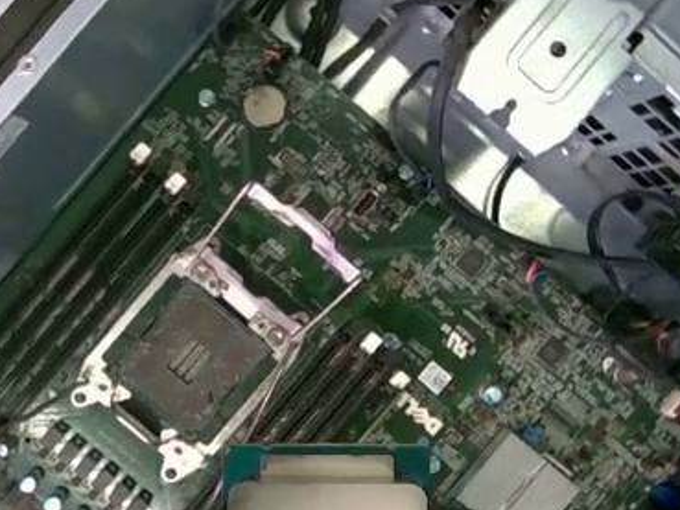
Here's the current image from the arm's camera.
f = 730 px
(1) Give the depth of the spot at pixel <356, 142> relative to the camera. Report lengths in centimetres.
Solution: 35.2 cm
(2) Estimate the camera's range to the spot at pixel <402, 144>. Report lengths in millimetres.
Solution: 357 mm
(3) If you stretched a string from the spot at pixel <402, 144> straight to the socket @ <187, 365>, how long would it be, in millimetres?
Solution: 148 mm
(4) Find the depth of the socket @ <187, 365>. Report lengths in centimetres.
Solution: 34.1 cm
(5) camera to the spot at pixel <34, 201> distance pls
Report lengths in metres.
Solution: 0.299 m
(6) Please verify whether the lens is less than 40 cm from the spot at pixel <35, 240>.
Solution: yep
